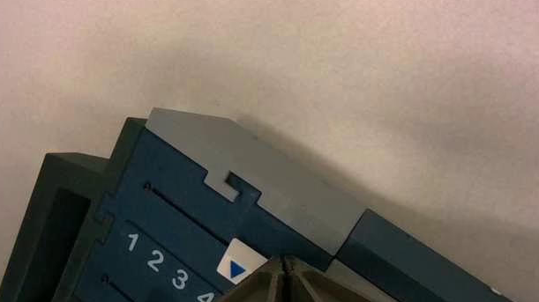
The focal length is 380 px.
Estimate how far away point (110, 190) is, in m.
0.176
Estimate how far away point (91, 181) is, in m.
0.181
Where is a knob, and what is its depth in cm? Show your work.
Position in the image: (243, 261)
Opposite edges: (228, 280), (250, 248)
Size in pixels = √((250 − 228)² + (280 − 248)²) = 39 px
Physical size ≈ 1.6 cm
Depth = focal length × physical size ÷ size in pixels = 380 × 1.6 ÷ 39 = 15.6 cm
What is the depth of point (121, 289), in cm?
18.3
